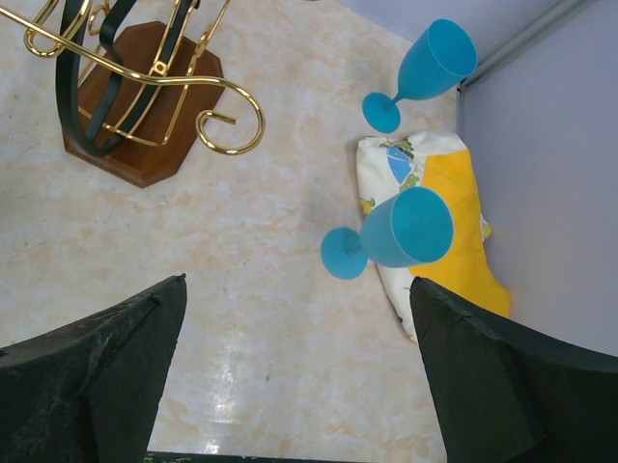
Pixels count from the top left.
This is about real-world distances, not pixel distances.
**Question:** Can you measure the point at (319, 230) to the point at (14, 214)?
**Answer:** It's about 34.8 cm.

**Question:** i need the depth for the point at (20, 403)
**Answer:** The camera is 6.2 cm from the point at (20, 403).

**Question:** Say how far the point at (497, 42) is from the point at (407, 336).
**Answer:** Looks like 56.9 cm.

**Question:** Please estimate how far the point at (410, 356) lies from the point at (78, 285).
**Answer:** About 43.1 cm, straight-line.

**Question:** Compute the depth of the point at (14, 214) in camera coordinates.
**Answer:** Close to 38.6 cm.

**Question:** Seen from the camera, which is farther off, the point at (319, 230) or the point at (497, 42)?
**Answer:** The point at (497, 42) is farther.

